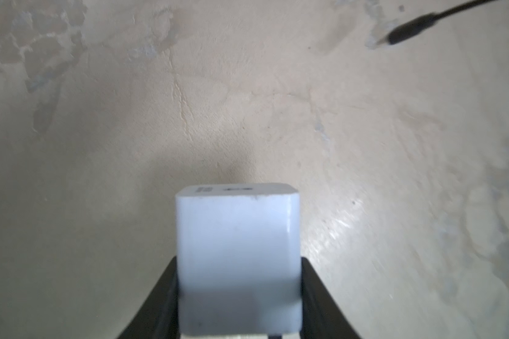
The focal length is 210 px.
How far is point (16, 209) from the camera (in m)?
0.131
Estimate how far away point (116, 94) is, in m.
0.138
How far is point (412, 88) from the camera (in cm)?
14.4
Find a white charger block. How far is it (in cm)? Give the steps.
Position in the image: (238, 241)
Opposite edges: (177, 261), (300, 258)
Span in pixels = √((300 - 177)² + (261 - 258)²) = 123 px
Physical span ≈ 4.4 cm
Distance = focal length × physical span / span in pixels = 210 × 4.4 / 123 = 7.5 cm
